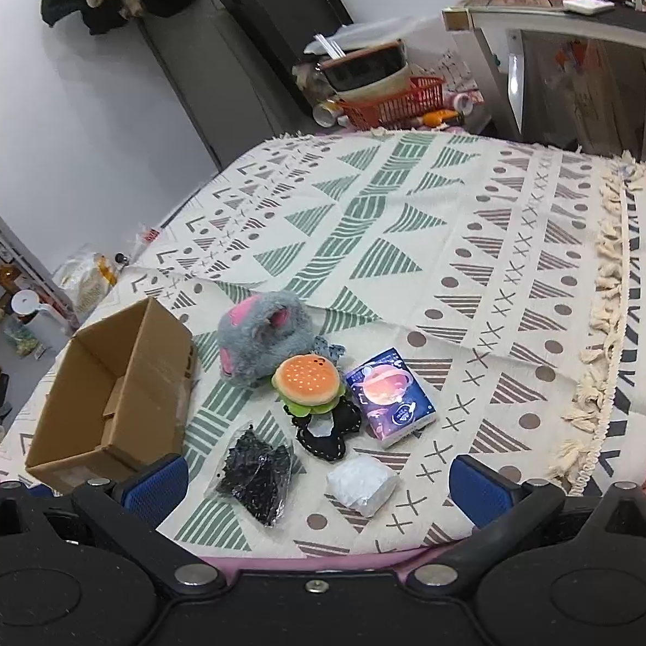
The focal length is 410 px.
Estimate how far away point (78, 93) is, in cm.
112.2
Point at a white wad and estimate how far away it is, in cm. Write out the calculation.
Pixel: (363, 485)
Edges: (344, 506), (377, 459)
Span in the image = sqrt((377 - 344)**2 + (506 - 459)**2) = 57 px
Physical span ~ 4.4 cm
Distance = focal length * physical span / span in the image = 410 * 4.4 / 57 = 31.6 cm
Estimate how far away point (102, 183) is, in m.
1.36
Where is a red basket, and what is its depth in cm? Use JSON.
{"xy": [393, 104], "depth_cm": 64.0}
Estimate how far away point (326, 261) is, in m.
0.50
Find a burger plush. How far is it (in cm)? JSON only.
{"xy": [307, 381], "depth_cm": 33.3}
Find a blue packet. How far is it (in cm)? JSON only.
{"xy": [390, 400], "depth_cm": 33.2}
